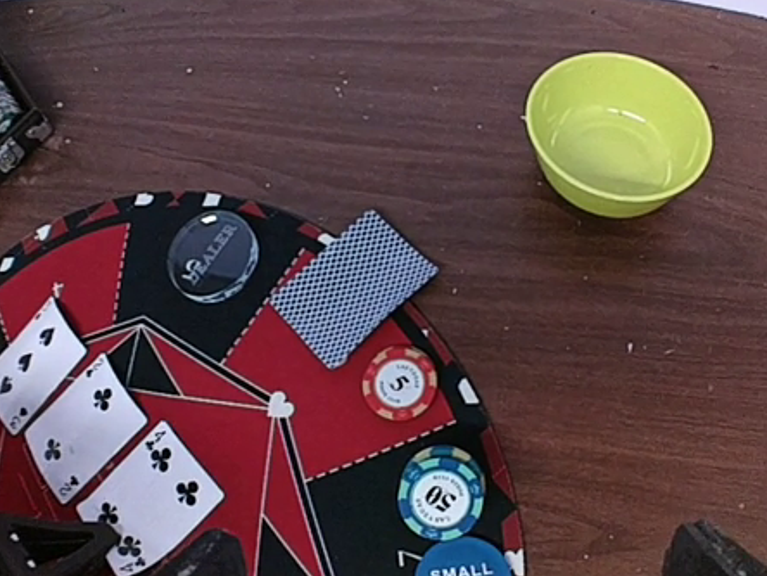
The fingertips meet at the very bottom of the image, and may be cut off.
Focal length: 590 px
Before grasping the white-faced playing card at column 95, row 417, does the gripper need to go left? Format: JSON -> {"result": true}
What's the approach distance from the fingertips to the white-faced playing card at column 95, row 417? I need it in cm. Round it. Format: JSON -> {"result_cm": 18}
